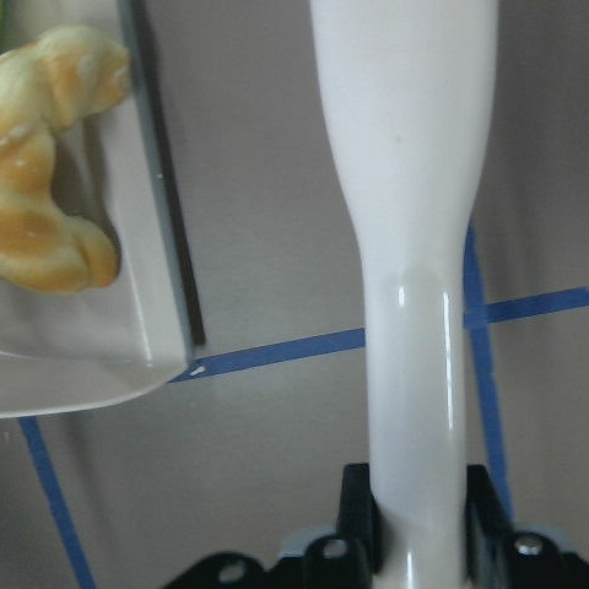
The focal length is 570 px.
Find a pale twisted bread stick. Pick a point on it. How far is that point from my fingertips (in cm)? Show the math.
Where the fingertips would meet: pixel (414, 501), depth ≈ 16.0 cm
Pale twisted bread stick: pixel (68, 76), depth ≈ 22.3 cm
Forward = object depth − fingertip depth = 22.3 − 16.0 = 6.3 cm
Right of the fingertips ≈ -13.1 cm
Down from the fingertips ≈ -14.4 cm
Straight-line distance = √(forward² + right² + down²) = √(6.3² + (-13.1)² + (-14.4)²) = 20.5 cm
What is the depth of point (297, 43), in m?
0.246
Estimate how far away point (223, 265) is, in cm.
27.4
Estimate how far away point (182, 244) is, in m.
0.272
